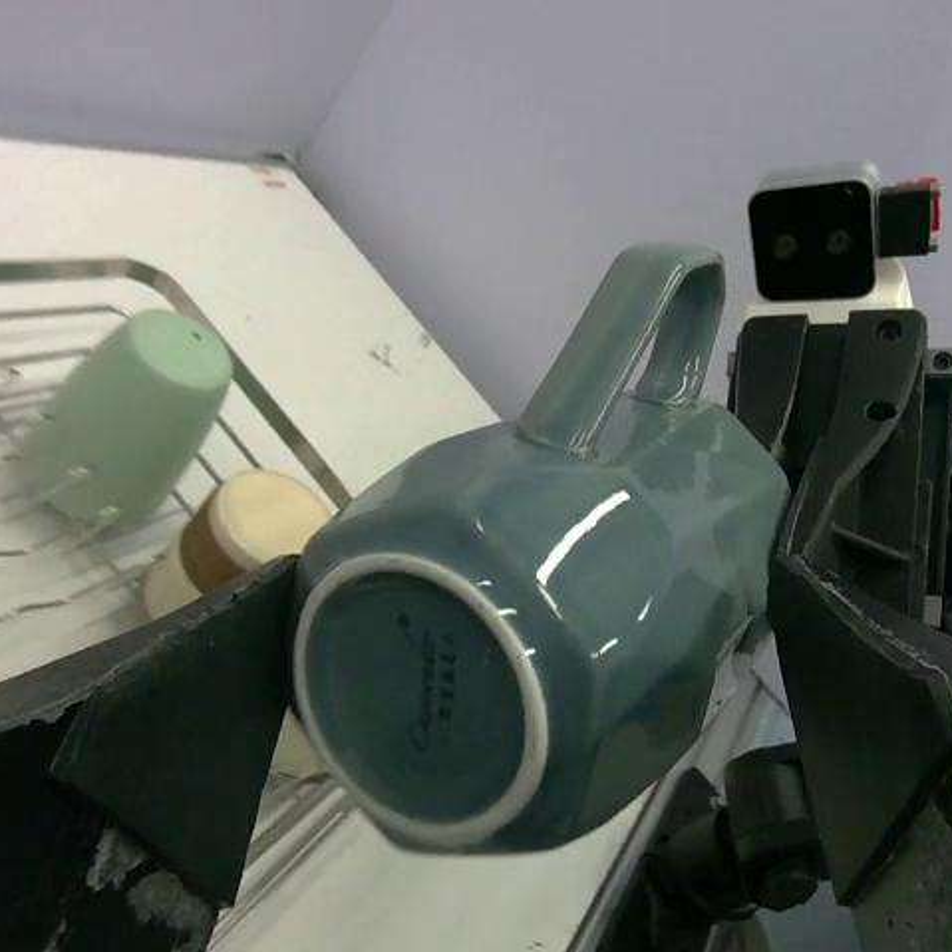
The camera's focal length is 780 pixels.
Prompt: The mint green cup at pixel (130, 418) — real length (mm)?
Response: Approx. 122 mm.

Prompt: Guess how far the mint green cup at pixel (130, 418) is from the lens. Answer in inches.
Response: Approx. 14.6 in.

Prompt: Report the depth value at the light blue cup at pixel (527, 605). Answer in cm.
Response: Approx. 10.9 cm.

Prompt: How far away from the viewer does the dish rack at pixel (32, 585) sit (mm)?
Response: Approx. 395 mm.

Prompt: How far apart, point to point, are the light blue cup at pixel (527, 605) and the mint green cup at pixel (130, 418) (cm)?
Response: Approx. 33.8 cm.

